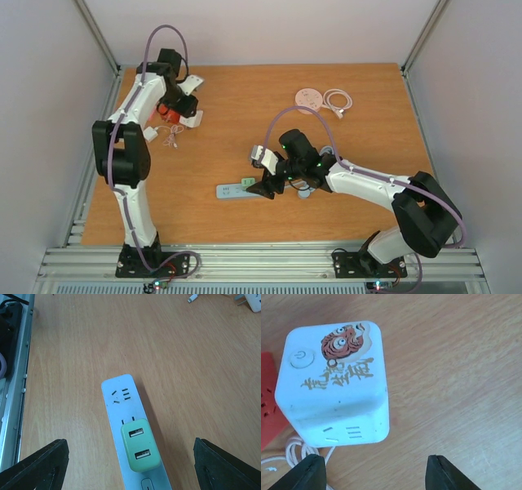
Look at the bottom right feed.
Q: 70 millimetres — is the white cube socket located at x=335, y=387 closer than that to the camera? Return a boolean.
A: false
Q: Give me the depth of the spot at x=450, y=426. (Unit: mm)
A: The camera is 208 millimetres from the spot at x=450, y=426.
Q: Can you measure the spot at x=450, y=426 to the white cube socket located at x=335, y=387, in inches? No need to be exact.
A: It comes to 5 inches.
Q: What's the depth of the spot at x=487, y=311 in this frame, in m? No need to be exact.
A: The spot at x=487, y=311 sits about 0.19 metres away.
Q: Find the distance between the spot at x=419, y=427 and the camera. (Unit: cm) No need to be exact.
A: Maybe 21 centimetres.
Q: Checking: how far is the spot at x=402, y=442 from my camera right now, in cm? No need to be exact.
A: Roughly 21 centimetres from the viewpoint.
